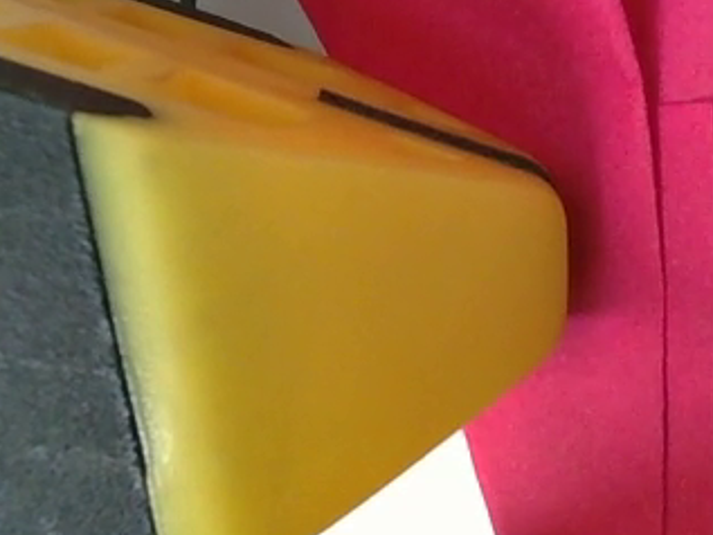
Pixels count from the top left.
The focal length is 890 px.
Q1. Range to the spot at pixel [657, 5] in cm? Number only.
A1. 6.8

Q2. Range to the spot at pixel [383, 28] in cm? Number only.
A2. 8.9

Q3. Range to the spot at pixel [484, 106] in cm? Number only.
A3. 8.2

Q4. Range to the spot at pixel [313, 138] in cm? Number only.
A4. 6.2

Q5. Range to the spot at pixel [486, 147] in cm? Number only.
A5. 7.7

Q6. Range to the spot at pixel [414, 91] in cm? Number only.
A6. 8.8

Q7. How far off is the spot at pixel [545, 207] from whoever took this picture in cm? Number only.
A7. 7.2

Q8. Please estimate how far the spot at pixel [313, 138] lies from the spot at pixel [383, 28]. In cm, please. Number only.
A8. 3.1

